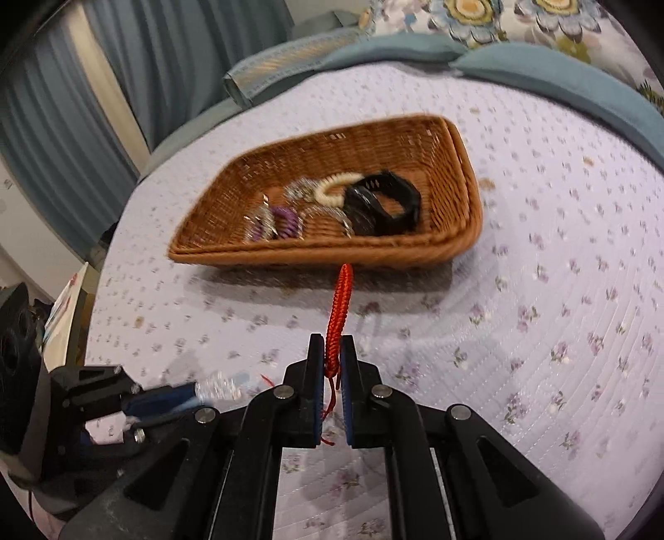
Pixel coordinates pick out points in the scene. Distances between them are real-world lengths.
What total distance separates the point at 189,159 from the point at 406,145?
0.698m

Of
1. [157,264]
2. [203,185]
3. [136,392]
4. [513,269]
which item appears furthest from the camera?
[203,185]

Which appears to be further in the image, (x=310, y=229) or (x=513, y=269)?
(x=310, y=229)

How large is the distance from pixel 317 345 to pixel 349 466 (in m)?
0.084

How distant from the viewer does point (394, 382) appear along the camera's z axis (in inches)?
5.76

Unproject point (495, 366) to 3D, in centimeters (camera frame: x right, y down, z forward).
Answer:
(10.1, 5.5, 12.6)

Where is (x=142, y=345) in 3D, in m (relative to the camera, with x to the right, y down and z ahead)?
(-0.216, 0.079, 0.228)

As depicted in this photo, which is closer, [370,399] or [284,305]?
[370,399]

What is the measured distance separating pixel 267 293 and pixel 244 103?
46.04 inches

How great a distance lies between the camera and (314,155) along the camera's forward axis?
0.284 meters

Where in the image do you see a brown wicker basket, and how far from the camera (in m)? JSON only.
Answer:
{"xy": [461, 175], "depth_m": 0.148}

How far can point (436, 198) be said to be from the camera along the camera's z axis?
207 millimetres

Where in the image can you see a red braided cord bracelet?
(340,308)

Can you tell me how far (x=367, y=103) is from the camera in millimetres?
478

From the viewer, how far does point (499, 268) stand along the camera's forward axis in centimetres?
16.3

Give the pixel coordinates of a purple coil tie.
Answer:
[290, 222]

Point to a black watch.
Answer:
(384, 204)

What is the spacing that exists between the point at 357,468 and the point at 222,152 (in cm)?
66.6

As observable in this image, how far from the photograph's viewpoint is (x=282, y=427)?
6.7cm

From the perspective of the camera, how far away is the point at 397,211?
21.0 centimetres

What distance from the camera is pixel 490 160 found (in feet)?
0.810
